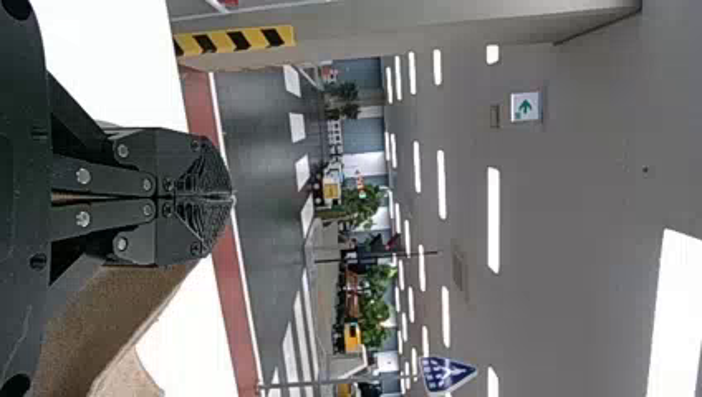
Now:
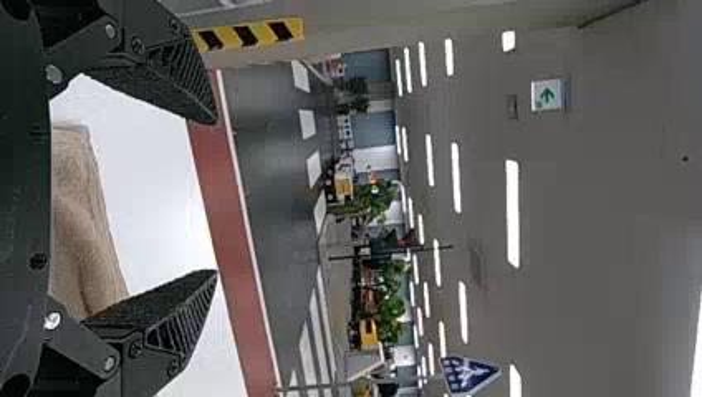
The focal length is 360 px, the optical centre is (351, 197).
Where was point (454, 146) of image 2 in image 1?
[440, 153]
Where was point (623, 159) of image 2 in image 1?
[593, 169]
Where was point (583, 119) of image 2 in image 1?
[558, 131]
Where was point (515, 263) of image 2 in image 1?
[495, 269]
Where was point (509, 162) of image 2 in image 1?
[490, 170]
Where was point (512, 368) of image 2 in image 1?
[490, 371]
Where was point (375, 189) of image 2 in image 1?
[362, 194]
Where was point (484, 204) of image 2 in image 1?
[467, 210]
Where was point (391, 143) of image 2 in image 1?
[380, 149]
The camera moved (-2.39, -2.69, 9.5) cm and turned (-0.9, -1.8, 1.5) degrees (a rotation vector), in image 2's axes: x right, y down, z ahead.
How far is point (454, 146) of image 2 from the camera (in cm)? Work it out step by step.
In image 1: (440, 153)
Lens distortion: small
With the camera's turn undone = (440, 153) rotated by (0.9, 1.8, -1.5) degrees = (451, 144)
Shift in x = 451 − 454 = -3 px, too small to triangulate
Estimated depth ≈ 644.2 cm
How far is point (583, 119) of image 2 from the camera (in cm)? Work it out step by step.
In image 1: (558, 131)
Lens distortion: small
With the camera's turn undone = (558, 131) rotated by (0.9, 1.8, -1.5) degrees = (572, 118)
Shift in x = 572 − 583 = -11 px
Pixels from centre = 572 − 351 = 221 px
Depth = (focal length × move right − pixels from centre × move ahead) ÷ shift = (360 × (-2.39) − 221 × 9.5) ÷ (-11) = (-860.4 − 2099.5) ÷ (-11) = -2959.9 ÷ (-11) = 269.1 cm
